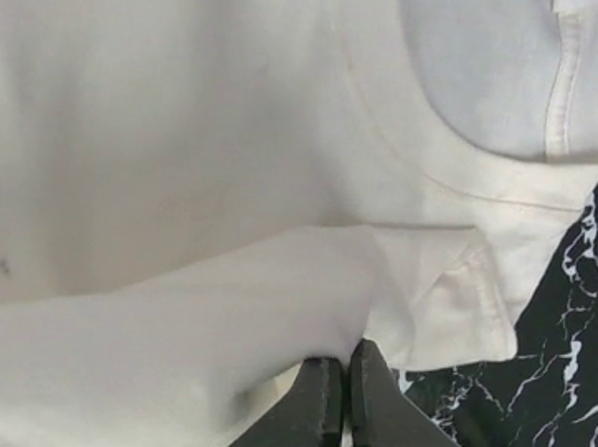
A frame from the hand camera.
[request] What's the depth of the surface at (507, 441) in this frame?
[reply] 36.3 centimetres
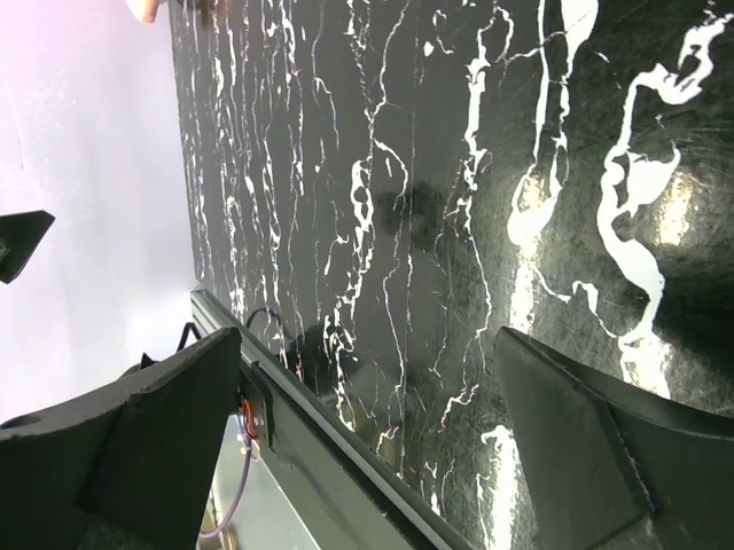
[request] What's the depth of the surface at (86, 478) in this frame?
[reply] 7.0 centimetres
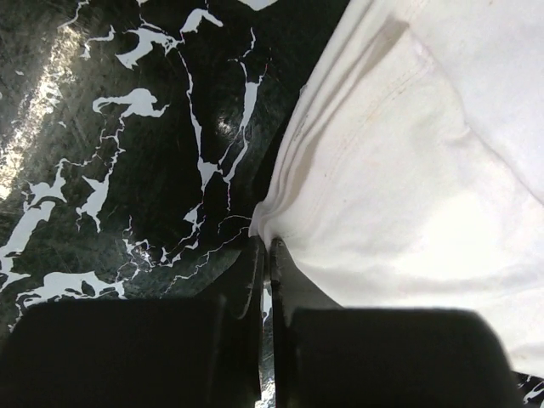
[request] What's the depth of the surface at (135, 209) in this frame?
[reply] 12.8 centimetres
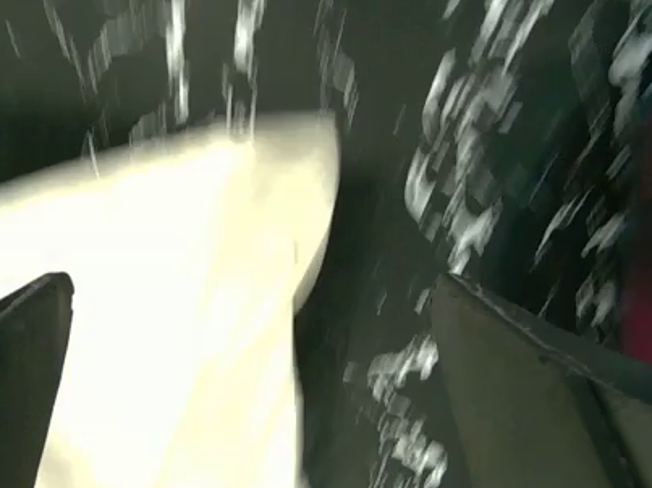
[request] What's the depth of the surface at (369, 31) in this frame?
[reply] 31.7 centimetres
